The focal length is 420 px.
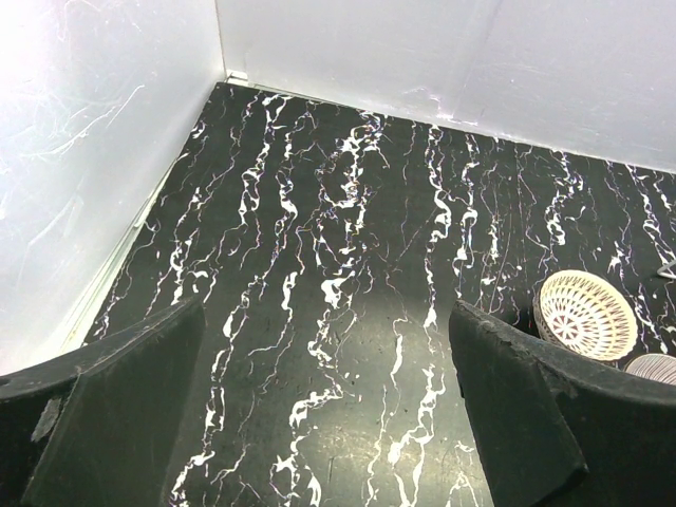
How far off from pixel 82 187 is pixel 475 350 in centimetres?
46.0

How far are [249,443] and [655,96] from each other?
72.7cm

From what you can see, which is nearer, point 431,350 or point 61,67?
point 61,67

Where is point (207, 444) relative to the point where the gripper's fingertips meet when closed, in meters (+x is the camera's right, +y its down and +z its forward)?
(-0.119, 0.166, 0.257)

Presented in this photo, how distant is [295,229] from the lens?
55.1 cm

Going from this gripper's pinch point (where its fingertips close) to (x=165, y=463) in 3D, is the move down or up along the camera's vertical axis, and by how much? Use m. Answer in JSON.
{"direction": "down", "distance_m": 0.033}

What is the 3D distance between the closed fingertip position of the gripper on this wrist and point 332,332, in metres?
0.34

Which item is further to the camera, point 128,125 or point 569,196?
point 569,196

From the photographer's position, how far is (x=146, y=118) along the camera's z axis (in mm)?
528

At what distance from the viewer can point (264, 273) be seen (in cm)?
51.2

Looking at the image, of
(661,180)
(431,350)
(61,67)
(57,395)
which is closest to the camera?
(57,395)

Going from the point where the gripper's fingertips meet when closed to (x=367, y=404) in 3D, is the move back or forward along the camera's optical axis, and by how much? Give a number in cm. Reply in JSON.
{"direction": "forward", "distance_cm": 29.2}

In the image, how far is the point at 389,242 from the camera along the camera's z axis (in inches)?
21.86

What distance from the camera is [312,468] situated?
15.92 inches

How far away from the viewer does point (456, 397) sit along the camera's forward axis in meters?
0.46

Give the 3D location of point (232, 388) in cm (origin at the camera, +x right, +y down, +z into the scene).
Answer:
(-10.3, 13.9, 43.6)

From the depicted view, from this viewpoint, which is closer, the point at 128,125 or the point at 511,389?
the point at 511,389

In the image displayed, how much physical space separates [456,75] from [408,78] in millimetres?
75

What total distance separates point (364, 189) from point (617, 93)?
0.41 metres

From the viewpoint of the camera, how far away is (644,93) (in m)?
0.60

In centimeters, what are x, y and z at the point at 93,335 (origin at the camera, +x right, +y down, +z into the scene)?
(-26.0, 8.6, 45.0)

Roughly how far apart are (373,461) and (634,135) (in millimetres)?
645

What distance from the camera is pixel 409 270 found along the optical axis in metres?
0.54

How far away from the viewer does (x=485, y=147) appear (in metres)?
0.67

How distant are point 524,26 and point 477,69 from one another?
80 millimetres

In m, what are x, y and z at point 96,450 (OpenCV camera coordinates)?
(-0.039, 0.032, 0.068)

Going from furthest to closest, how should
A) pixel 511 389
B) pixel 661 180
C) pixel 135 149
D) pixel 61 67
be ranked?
pixel 661 180 → pixel 135 149 → pixel 61 67 → pixel 511 389
